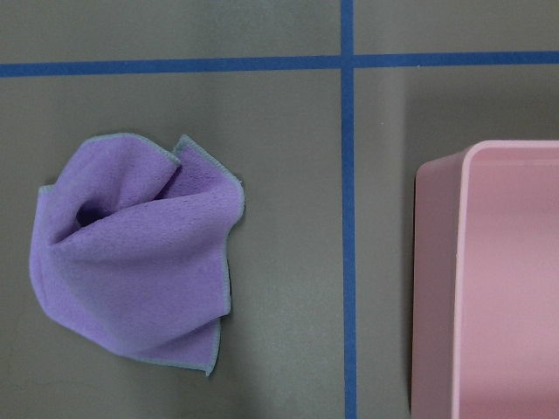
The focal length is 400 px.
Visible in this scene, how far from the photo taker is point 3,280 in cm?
33.2

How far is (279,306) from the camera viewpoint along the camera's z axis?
33.7 cm

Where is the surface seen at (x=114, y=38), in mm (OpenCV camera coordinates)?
(-130, -133, 315)

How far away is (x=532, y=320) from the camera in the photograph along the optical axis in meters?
0.335

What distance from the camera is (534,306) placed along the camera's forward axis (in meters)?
0.334

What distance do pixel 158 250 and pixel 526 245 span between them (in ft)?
0.955

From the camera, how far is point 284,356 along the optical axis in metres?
0.340

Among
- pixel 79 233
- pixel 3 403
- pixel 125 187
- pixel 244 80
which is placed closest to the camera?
pixel 79 233

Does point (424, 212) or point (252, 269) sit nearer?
point (424, 212)

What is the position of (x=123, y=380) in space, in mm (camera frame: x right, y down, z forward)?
(-133, 146, 341)

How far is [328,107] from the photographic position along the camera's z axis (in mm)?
322

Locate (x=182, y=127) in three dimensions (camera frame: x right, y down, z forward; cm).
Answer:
(-7.9, -6.4, 32.3)

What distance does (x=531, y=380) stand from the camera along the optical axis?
33.9cm

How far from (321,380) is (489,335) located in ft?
0.474

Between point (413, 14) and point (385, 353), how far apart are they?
0.277 m

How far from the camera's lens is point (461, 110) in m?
0.323

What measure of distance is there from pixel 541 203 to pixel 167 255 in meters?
0.300

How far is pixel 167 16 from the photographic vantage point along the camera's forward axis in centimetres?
31.4

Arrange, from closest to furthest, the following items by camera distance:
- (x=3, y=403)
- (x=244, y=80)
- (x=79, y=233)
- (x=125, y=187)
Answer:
(x=79, y=233)
(x=125, y=187)
(x=244, y=80)
(x=3, y=403)

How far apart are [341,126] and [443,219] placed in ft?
0.367

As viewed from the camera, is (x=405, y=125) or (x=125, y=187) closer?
(x=125, y=187)

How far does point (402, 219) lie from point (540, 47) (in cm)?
17.5
